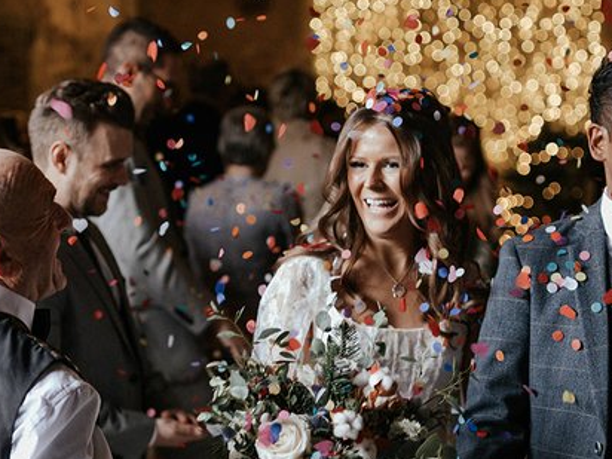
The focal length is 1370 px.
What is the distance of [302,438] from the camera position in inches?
103

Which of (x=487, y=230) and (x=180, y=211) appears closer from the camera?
(x=487, y=230)

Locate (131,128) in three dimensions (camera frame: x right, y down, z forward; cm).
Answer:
(-45, -26, 359)

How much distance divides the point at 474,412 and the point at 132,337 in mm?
1273

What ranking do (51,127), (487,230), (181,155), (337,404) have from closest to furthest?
(337,404) → (51,127) → (487,230) → (181,155)

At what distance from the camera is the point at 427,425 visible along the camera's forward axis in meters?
2.75

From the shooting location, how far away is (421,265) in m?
2.96

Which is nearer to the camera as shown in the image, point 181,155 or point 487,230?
point 487,230

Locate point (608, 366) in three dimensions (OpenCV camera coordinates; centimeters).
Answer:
(51, 23, 228)

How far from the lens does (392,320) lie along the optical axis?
302cm

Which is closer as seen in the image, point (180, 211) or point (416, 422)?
point (416, 422)

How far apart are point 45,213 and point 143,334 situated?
6.69ft

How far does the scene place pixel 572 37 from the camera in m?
9.71

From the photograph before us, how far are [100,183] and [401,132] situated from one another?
831 millimetres

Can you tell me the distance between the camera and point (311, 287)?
3055 millimetres

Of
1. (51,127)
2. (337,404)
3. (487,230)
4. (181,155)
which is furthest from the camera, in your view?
(181,155)

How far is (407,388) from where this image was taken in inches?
115

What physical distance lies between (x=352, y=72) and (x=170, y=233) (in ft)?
18.9

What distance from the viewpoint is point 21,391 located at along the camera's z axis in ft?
6.72

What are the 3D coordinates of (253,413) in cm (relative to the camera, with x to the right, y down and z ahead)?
(-10, 36, 270)

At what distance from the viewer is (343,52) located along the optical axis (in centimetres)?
988

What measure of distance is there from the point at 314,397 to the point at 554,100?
7.18 metres

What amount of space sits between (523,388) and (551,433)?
106 millimetres
